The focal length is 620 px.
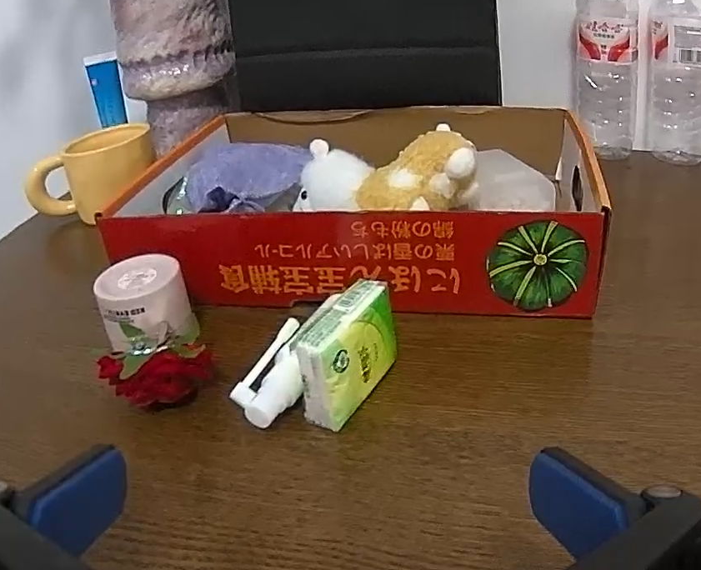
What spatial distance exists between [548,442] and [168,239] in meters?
0.265

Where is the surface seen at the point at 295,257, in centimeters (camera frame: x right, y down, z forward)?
(-3.4, -1.7, 38.3)

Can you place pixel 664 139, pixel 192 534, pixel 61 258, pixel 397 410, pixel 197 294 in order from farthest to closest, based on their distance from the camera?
1. pixel 664 139
2. pixel 61 258
3. pixel 197 294
4. pixel 397 410
5. pixel 192 534

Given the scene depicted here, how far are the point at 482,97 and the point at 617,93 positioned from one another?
152 mm

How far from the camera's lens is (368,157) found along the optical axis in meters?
0.577

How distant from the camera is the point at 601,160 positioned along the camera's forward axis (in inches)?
23.60

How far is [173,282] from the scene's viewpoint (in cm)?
35.8

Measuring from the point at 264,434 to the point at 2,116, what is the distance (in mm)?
827

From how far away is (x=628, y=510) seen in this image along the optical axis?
0.090m

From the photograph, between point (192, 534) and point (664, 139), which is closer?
point (192, 534)

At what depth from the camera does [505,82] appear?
2.128 ft

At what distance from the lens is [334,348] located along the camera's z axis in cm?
28.6

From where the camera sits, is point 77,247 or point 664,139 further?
point 664,139

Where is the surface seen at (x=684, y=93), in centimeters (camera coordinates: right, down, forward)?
(34.4, -19.8, 54.9)

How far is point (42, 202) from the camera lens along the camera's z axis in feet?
1.917

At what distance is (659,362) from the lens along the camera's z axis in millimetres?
319

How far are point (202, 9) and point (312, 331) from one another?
0.464m

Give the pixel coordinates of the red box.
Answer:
[356, 271]
